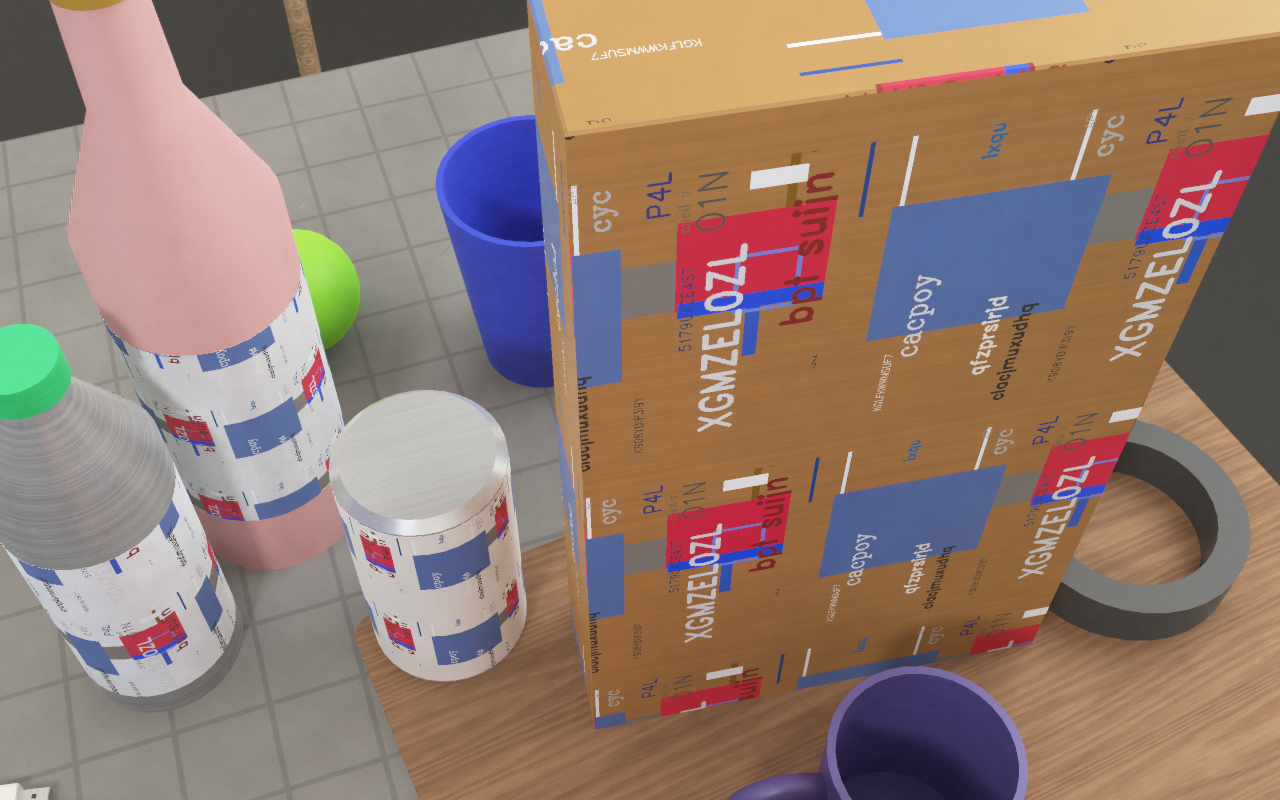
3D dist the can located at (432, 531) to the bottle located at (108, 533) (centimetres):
11.2
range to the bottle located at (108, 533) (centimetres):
49.2
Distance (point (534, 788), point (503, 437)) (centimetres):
14.8
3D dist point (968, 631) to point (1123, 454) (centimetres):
13.1
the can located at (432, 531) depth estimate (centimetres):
50.2
